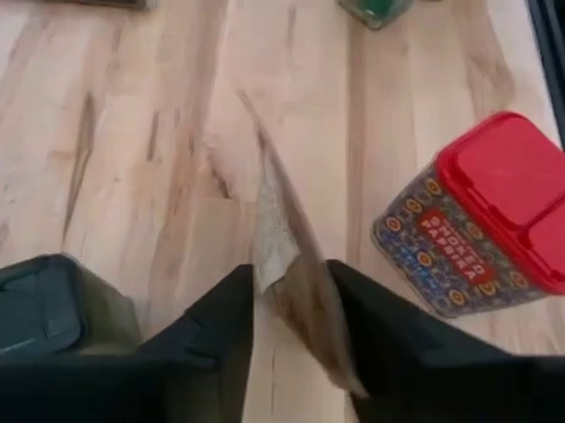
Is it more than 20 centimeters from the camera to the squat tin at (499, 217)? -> no
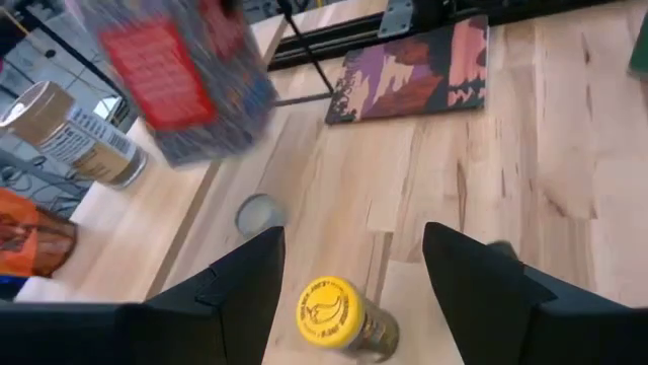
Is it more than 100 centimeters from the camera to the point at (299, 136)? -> no
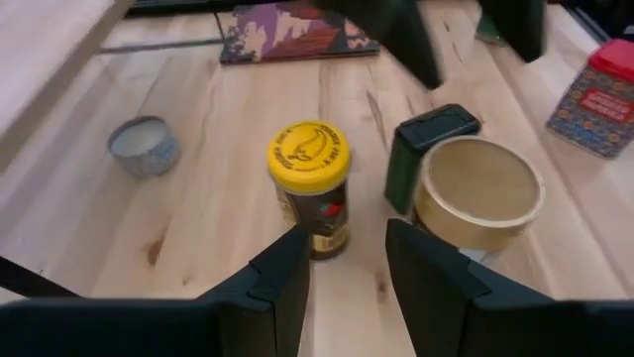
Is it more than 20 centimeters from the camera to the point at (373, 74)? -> yes
